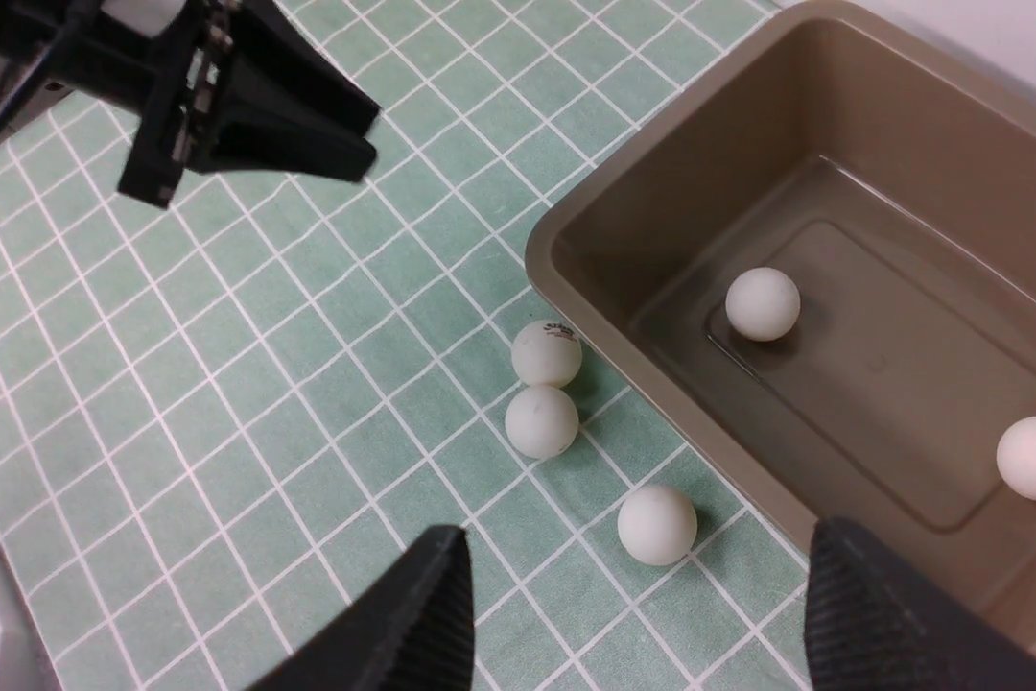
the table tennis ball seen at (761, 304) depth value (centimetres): 47
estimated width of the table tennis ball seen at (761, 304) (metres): 0.04
